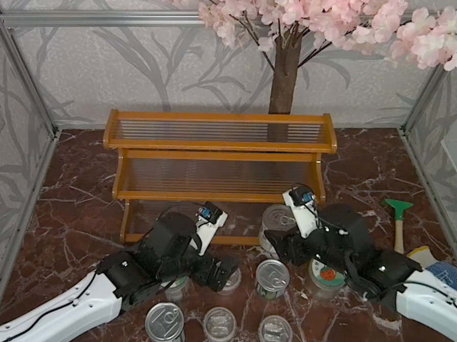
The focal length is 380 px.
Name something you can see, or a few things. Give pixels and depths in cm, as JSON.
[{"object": "green white tin can", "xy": [165, 322], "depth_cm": 73.5}]
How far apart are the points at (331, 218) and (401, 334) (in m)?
0.43
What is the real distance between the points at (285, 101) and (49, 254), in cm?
70.2
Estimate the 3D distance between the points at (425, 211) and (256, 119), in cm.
57.7
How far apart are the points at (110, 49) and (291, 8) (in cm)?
60.4
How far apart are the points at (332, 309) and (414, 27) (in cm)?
63.0
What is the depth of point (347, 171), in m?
1.12
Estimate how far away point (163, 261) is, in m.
0.59
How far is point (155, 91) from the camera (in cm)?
116.9
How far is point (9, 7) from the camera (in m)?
0.95
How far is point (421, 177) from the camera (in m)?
1.15
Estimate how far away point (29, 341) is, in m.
0.45
